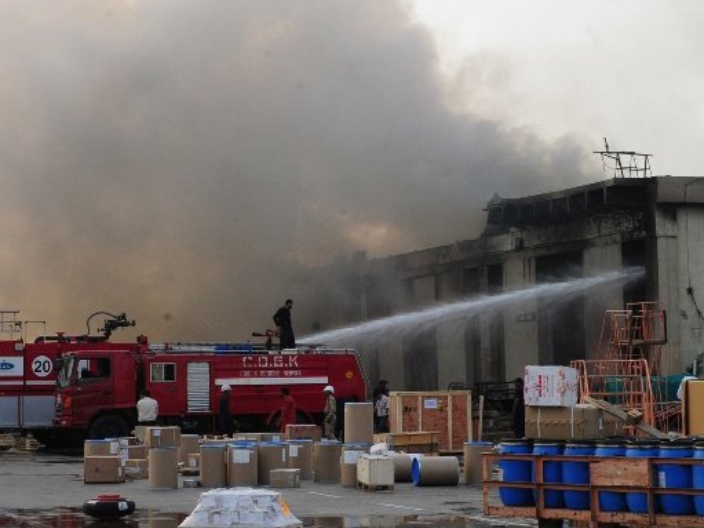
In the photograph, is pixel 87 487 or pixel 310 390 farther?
pixel 310 390

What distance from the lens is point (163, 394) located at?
35.2 m

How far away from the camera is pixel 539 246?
41793 mm

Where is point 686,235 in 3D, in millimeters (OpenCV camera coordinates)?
(8633, -745, 37139)

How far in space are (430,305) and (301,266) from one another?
501 centimetres

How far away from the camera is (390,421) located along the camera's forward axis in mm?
26178

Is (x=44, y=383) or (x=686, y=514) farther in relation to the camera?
(x=44, y=383)

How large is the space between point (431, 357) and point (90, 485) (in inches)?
1010

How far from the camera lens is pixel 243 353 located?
36182 millimetres

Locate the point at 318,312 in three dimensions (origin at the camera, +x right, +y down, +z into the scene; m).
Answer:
(-1.21, 1.78, 53.20)

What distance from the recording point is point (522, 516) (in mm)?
12840

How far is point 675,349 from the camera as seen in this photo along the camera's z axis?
1435 inches

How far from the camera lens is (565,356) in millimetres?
40662

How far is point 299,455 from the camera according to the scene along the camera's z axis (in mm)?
24686

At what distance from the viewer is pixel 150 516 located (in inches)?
744

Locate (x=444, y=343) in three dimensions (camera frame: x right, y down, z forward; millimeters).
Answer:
(3042, 2634, 47535)

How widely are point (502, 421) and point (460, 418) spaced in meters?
11.7

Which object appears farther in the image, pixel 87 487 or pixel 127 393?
pixel 127 393

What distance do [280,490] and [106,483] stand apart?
343 centimetres

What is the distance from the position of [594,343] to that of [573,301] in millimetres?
1486

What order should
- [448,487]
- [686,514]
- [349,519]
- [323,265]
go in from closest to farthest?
[686,514], [349,519], [448,487], [323,265]

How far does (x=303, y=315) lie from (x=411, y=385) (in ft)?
17.9

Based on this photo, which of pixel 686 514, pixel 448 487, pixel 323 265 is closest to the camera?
pixel 686 514
